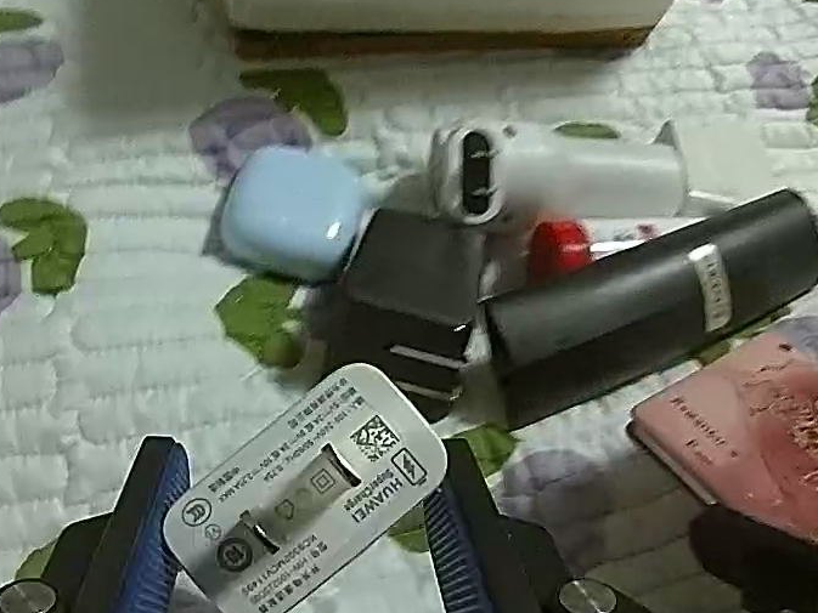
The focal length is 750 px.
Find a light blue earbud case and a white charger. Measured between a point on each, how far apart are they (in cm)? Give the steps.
Light blue earbud case: pixel (291, 217), depth ≈ 25.9 cm
White charger: pixel (303, 509), depth ≈ 9.6 cm
Difference across the image ≈ 5.0 cm
Depth difference = 25.9 − 9.6 = 16.3 cm
Straight-line distance = √(difference across the image² + depth difference²) = √(5.0² + 16.3²) = 17.0 cm
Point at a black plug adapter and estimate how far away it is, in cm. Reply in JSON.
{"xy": [412, 290], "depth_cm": 21.5}
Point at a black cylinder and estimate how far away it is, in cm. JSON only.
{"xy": [661, 302], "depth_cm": 21.4}
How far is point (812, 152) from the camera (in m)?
0.309
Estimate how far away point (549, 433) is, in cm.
21.5
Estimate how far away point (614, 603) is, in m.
0.075
